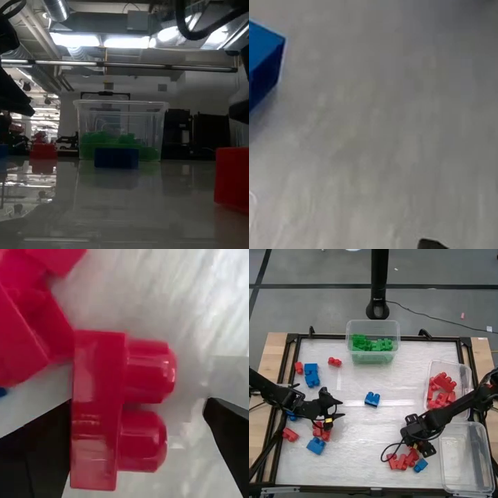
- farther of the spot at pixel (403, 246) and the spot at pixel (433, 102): spot at pixel (433, 102)
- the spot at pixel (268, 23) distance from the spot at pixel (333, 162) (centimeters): 11
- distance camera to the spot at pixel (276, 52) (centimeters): 23
